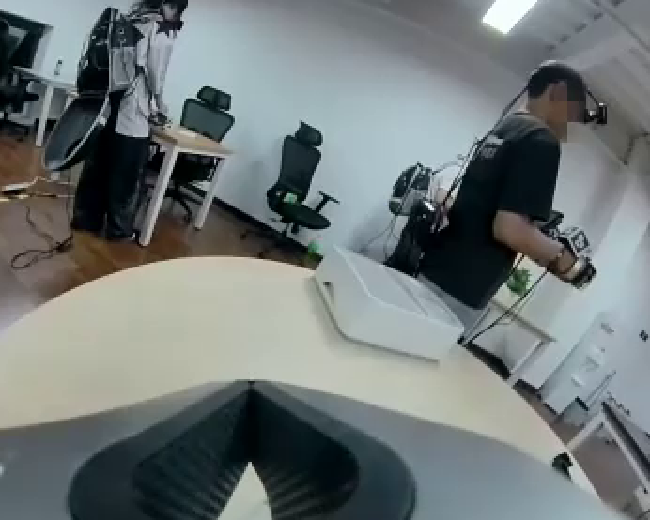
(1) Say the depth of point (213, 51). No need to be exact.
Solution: 254 cm
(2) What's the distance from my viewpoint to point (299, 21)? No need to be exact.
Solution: 237 cm
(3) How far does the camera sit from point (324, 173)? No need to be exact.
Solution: 280 cm
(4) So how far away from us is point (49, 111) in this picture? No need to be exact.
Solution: 229 cm
